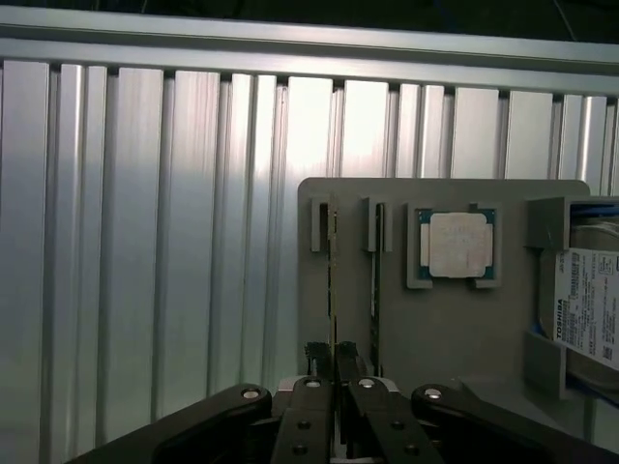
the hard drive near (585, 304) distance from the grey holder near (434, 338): 9.3 centimetres
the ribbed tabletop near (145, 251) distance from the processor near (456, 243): 21.5 centimetres
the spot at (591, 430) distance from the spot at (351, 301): 20.8 centimetres
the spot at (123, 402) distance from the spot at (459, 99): 32.6 centimetres
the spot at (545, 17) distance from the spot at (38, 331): 143.7 centimetres
